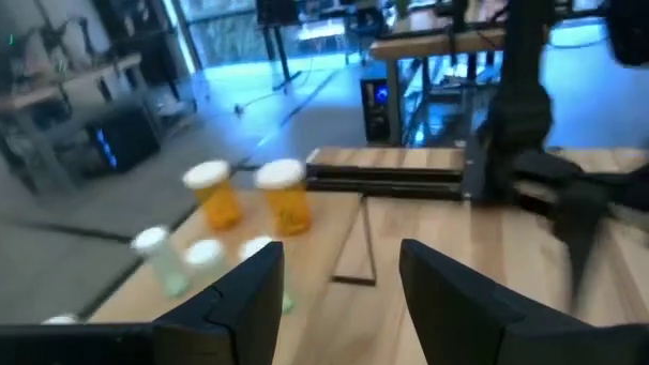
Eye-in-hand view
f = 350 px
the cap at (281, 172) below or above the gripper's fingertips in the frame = above
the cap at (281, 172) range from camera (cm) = 32.6
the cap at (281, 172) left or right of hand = left
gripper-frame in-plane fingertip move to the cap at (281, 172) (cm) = left by 3.8 and down by 3.6
